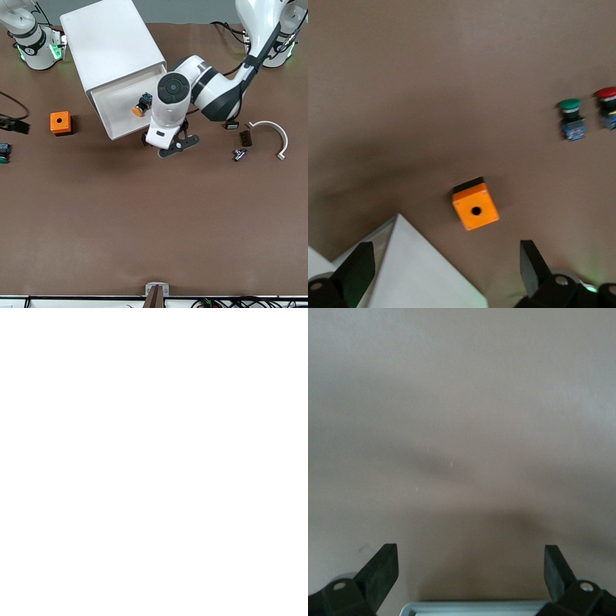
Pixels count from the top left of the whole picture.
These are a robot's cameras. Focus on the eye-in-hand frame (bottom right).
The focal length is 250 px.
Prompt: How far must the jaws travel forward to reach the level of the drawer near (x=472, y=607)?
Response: 0.188 meters

